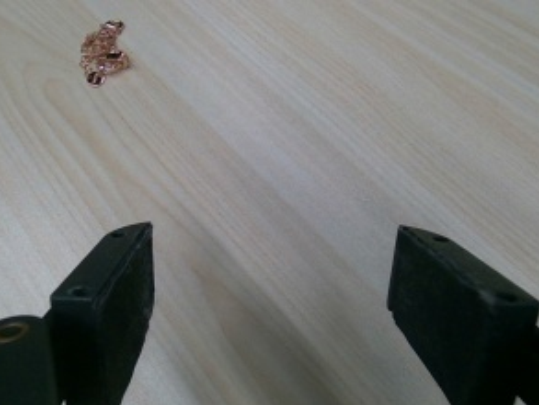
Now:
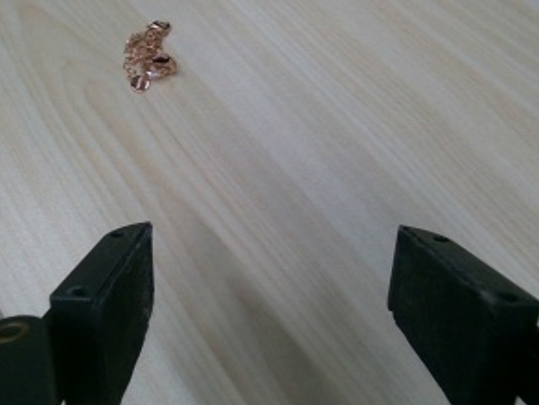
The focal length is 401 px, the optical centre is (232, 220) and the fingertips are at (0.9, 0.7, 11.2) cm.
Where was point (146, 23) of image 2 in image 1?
[100, 23]
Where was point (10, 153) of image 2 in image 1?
out of view
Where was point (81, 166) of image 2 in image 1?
[42, 159]
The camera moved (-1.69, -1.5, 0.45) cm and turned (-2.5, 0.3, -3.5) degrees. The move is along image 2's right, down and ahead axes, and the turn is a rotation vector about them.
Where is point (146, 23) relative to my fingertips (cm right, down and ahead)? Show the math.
In image 1: (100, 23)
Lens distortion: small
Without the rotation = (100, 23) rotated by (2.5, -0.3, 3.5) degrees = (108, -8)
Shift in x = 108 − 146 = -38 px
Pixels from centre = 108 − 232 = -124 px
Depth = (focal length × move right − pixels from centre × move ahead) ÷ shift = (401 × (-1.69) − (-124) × 0.45) ÷ (-38) = (-677.69 − (-55.8)) ÷ (-38) = -621.89 ÷ (-38) = 16.4 cm
Right of the camera = (x − centre x) × depth ÷ focal length = (146 − 232) × 16.4 ÷ 401 = -3.5 cm
Down from the camera = (y − centre y) × depth ÷ focal length = (23 − 220) × 16.4 ÷ 401 = -8.1 cm
Offset = (right, down, depth) − fingertips = (-3.5, -8.1, 16.4) − (0.9, 0.7, 11.2) = (-4.4, -8.8, 5.2) cm
Would closing now pinch that exact spot? no
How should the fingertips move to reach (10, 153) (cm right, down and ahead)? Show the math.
In image 1: out of view, so can't triangulate
Depth by eye ≈ 15.0 cm
Right of the camera = (x − centre x) × depth ÷ focal length = (10 − 232) × 15.0 ÷ 401 = -8.3 cm
Down from the camera = (y − centre y) × depth ÷ focal length = (153 − 220) × 15.0 ÷ 401 = -2.5 cm
Offset = (right, down, depth) − fingertips = (-8.3, -2.5, 15.0) − (0.9, 0.7, 11.2) = (-9.2, -3.2, 3.8) cm
Would closing now pinch that exact spot? no
